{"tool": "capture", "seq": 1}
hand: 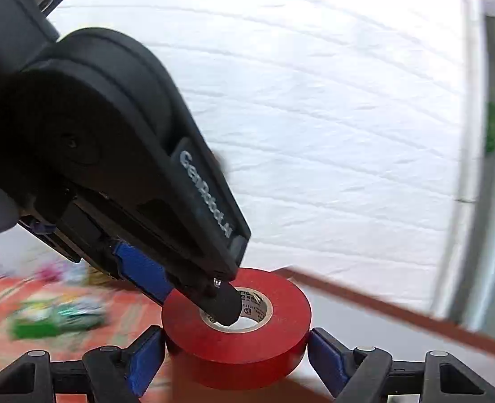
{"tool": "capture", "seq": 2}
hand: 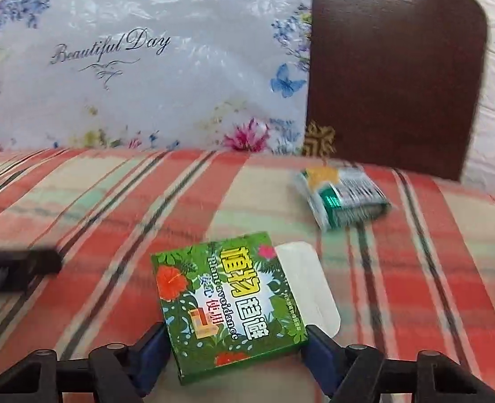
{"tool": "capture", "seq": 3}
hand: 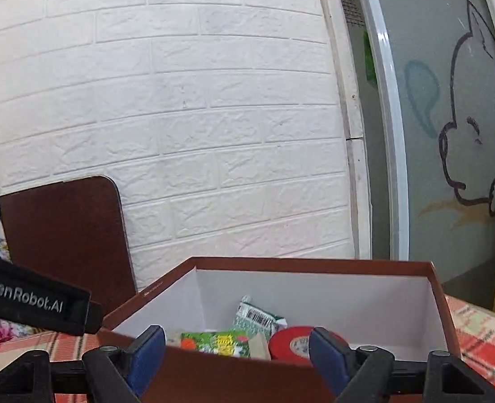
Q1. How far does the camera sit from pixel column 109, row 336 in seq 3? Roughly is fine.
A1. 0.23 metres.

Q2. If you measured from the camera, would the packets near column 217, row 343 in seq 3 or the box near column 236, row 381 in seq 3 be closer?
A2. The box is nearer the lens.

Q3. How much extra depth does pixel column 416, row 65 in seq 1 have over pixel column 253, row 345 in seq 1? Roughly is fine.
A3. 0.44 metres behind.

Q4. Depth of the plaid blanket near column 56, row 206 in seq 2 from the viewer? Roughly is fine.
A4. The plaid blanket near column 56, row 206 in seq 2 sits about 0.24 metres away.

